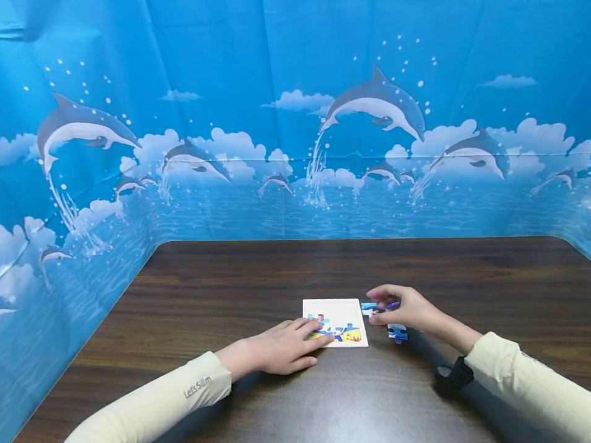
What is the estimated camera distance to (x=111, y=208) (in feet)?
2.003

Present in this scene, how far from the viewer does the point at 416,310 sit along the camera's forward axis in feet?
1.413

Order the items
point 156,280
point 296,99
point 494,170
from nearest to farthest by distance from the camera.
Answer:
point 296,99 < point 494,170 < point 156,280

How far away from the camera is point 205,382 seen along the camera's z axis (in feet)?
1.147

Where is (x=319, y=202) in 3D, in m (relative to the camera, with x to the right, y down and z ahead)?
(0.055, -0.049, 0.689)

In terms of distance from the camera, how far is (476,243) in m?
0.712

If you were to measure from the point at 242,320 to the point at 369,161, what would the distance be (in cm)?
43.6

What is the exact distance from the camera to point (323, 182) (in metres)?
0.654

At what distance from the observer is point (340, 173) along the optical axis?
25.01 inches

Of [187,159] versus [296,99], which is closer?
[296,99]

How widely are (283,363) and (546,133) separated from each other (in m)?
0.645

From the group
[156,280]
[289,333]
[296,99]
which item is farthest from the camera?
[156,280]

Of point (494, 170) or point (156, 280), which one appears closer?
point (494, 170)

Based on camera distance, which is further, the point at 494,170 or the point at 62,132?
the point at 494,170

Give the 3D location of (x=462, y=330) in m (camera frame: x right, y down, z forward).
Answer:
(0.217, 0.158, 0.387)

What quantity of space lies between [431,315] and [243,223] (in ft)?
1.582

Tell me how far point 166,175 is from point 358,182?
0.442 meters

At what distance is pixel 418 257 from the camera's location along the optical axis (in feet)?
2.170

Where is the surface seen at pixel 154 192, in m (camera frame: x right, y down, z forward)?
(-0.350, -0.080, 0.709)

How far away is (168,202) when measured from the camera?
72.1cm

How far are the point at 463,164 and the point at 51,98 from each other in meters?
0.765

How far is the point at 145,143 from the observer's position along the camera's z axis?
2.057 ft

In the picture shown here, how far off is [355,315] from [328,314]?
4.8cm
